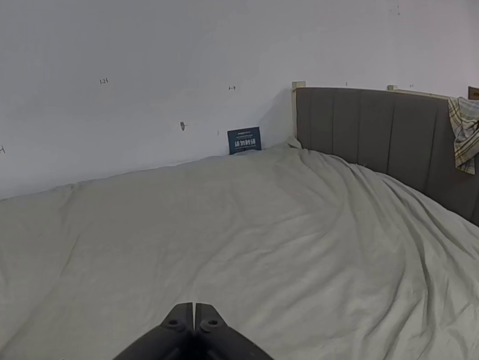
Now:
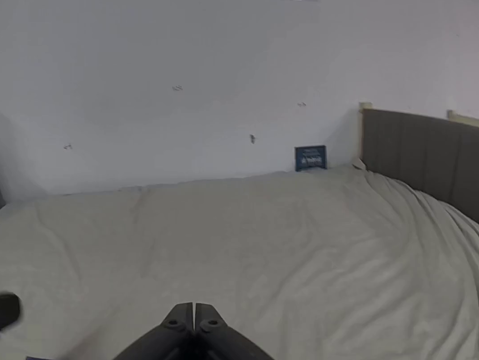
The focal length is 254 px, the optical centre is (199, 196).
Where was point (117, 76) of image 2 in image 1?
[44, 74]
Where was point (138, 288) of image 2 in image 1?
[59, 286]
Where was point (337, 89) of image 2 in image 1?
[268, 70]
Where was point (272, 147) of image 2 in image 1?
[204, 132]
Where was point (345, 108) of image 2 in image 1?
[278, 88]
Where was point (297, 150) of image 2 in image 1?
[230, 133]
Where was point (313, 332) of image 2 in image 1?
[230, 318]
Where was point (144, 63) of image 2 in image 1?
[69, 58]
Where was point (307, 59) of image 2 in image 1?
[235, 42]
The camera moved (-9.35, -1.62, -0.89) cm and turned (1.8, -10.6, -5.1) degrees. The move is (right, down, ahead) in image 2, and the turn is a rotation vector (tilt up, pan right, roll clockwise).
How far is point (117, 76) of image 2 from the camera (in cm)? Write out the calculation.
Match in image 1: (44, 74)
Lens distortion: too large to triangulate
Depth by eye ~ 112.4 cm
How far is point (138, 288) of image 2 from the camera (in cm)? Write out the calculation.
Match in image 1: (59, 286)
Lens distortion: too large to triangulate
Depth by eye ~ 52.0 cm
